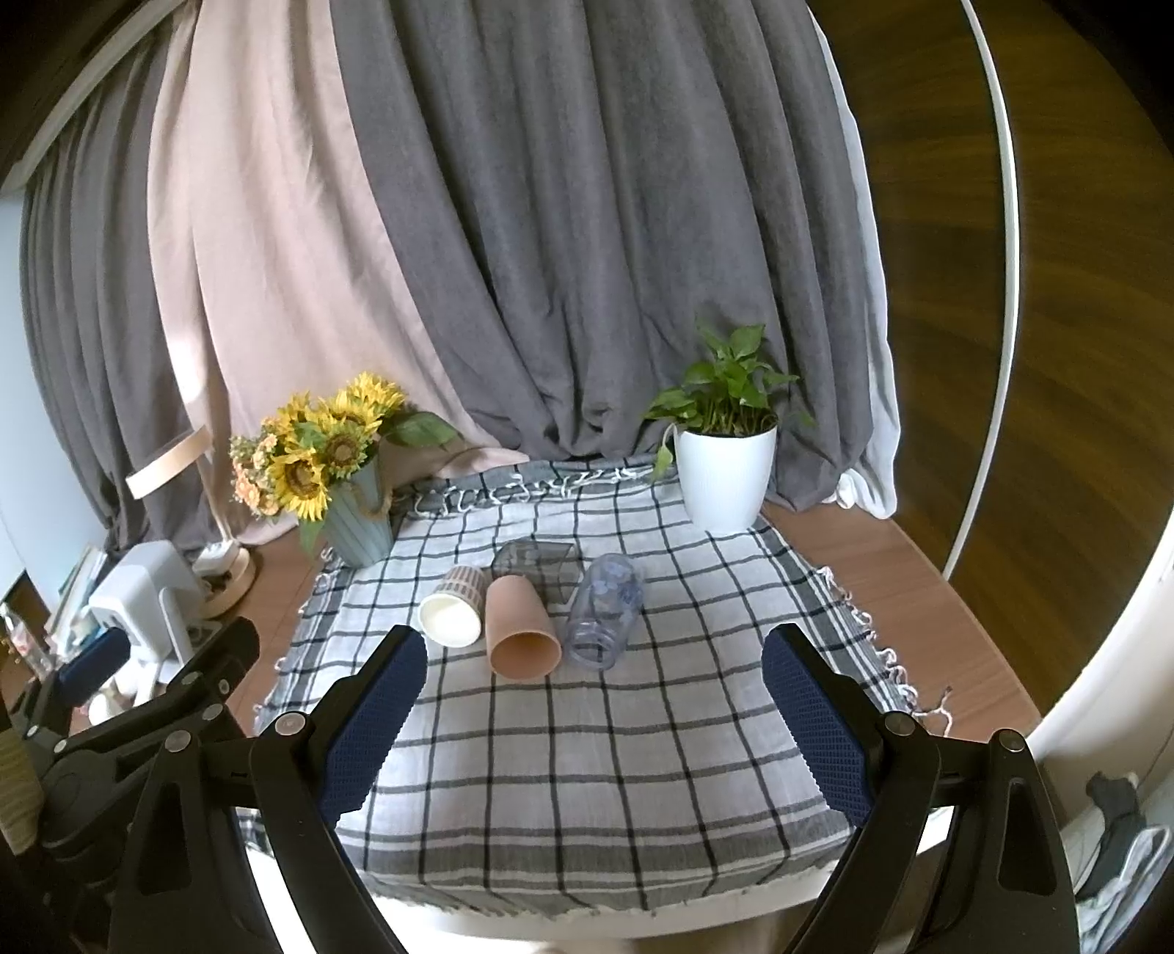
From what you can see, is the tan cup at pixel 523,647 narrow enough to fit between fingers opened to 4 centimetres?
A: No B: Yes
A
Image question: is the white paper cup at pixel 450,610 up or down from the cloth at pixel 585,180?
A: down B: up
A
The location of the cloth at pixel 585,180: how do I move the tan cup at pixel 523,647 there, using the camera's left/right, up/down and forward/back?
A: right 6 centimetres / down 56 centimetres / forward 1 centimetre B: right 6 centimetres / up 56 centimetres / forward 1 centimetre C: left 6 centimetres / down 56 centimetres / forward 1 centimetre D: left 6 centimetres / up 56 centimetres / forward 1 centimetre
B
